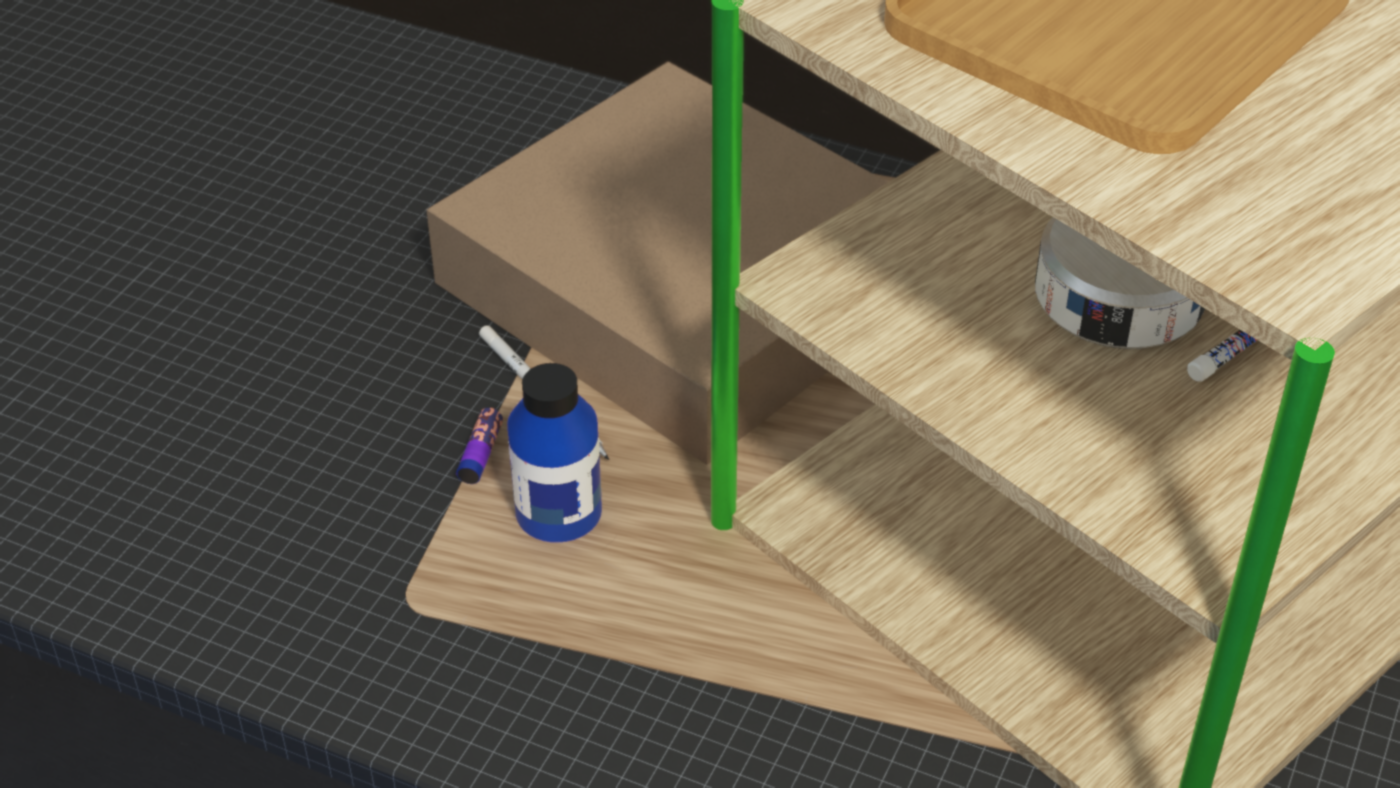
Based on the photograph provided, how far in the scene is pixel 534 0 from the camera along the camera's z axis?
3231mm

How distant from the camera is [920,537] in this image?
116.5 centimetres

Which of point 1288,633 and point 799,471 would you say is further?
point 799,471

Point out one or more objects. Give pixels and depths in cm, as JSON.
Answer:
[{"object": "bottle", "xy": [554, 456], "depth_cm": 112.9}]

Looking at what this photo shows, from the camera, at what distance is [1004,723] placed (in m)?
1.073

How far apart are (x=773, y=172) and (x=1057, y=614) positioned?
1.164 ft

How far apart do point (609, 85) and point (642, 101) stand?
0.411 feet

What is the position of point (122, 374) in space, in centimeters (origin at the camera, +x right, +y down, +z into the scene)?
(-35.2, -1.2, 127.9)

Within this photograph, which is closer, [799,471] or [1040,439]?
[1040,439]

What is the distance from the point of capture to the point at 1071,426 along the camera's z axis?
98.9cm

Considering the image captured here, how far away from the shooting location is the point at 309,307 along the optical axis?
1.323 metres

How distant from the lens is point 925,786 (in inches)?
41.70

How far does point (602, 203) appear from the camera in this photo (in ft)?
4.259

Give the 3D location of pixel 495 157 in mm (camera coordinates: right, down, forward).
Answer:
(-140, -162, 1434)

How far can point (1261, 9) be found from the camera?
93.7cm

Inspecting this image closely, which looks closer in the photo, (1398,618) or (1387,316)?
(1387,316)

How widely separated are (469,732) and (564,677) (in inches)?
2.34

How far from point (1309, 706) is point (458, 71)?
75.8 centimetres
